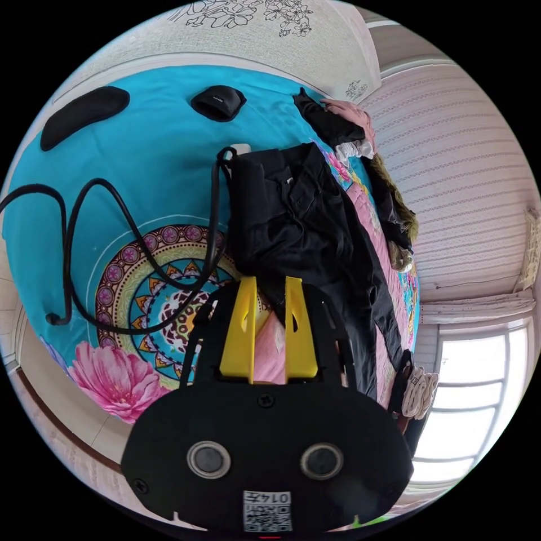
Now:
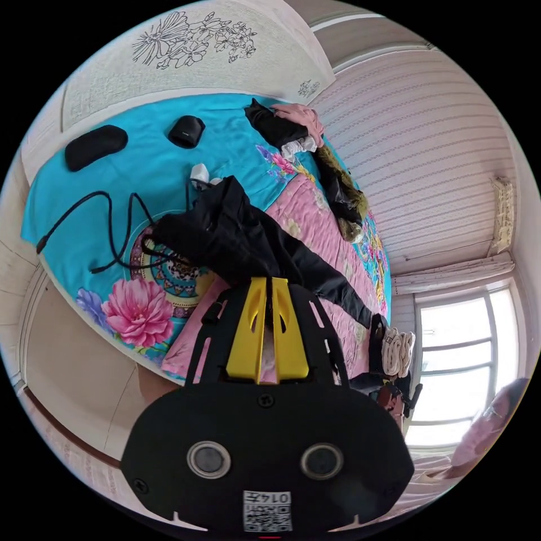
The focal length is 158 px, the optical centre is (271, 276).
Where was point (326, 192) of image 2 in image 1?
[377, 209]
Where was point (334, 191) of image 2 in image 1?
[387, 209]
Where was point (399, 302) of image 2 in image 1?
[423, 331]
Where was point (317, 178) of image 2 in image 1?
[369, 191]
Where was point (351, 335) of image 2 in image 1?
[383, 376]
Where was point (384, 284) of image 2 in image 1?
[414, 314]
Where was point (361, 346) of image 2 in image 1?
[387, 387]
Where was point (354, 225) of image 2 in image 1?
[405, 252]
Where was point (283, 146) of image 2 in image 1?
[338, 147]
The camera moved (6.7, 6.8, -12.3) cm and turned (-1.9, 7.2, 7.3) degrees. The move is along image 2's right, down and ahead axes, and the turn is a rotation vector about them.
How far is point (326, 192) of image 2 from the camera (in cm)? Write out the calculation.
Match in image 1: (377, 209)
Lens distortion: too large to triangulate
Depth by eye ≈ 73.0 cm
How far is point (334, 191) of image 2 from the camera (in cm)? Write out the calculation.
Match in image 1: (387, 209)
Lens distortion: too large to triangulate
Depth by eye ≈ 70.4 cm
